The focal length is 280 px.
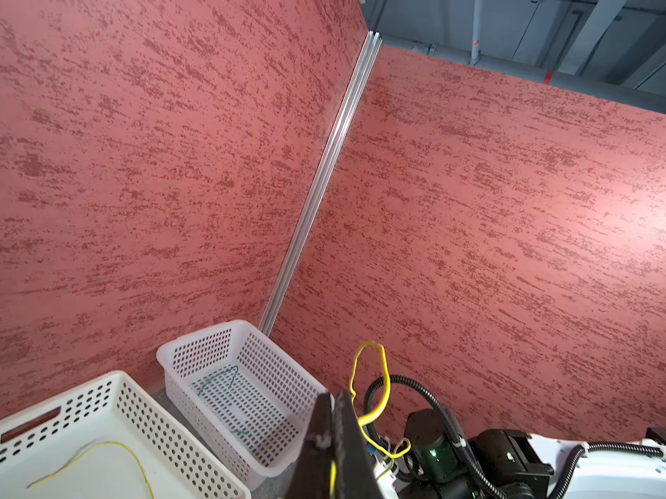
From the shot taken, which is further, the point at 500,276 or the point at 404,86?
the point at 404,86

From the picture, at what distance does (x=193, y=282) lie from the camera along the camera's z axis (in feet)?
2.001

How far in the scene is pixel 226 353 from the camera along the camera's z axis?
2.534 feet

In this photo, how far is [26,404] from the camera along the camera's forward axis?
42.5cm

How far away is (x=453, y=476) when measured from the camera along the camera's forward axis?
1.227 feet

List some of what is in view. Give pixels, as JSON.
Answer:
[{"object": "yellow cable", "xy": [386, 379]}]

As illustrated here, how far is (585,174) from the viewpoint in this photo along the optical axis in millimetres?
630

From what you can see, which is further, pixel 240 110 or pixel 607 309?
pixel 607 309

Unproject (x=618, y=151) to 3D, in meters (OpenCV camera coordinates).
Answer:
(0.617, -0.200, 0.606)

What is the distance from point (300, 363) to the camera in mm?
959

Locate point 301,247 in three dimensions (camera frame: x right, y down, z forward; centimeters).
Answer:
(-10.4, -0.6, 92.6)

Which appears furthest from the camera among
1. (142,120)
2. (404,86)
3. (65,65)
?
(404,86)

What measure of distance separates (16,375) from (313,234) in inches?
26.76

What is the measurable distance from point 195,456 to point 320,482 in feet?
1.813

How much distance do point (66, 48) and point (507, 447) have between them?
27.31 inches

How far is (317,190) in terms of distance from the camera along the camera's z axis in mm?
878

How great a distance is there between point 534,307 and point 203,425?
0.769m

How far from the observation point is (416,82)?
30.14 inches
